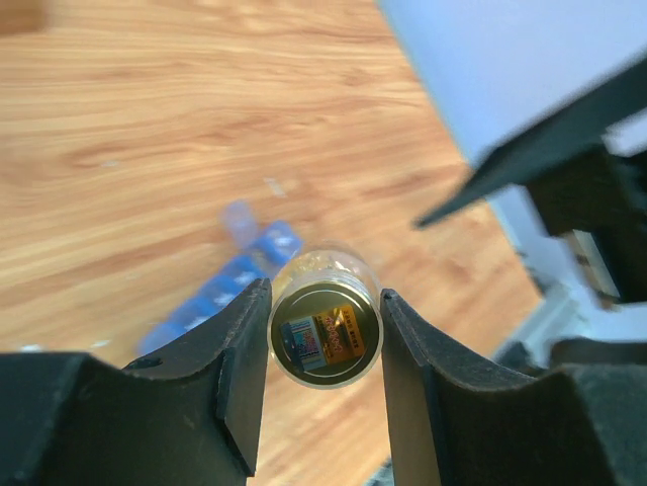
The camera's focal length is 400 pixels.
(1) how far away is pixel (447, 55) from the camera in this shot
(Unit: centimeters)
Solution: approx. 72.0 centimeters
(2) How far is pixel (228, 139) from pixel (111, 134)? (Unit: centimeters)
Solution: approx. 11.1 centimeters
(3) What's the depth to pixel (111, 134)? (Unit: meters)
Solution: approx. 0.345 meters
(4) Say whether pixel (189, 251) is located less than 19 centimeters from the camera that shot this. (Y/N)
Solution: N
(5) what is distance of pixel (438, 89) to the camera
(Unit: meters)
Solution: approx. 0.752 meters
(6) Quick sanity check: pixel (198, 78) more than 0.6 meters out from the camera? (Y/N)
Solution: N
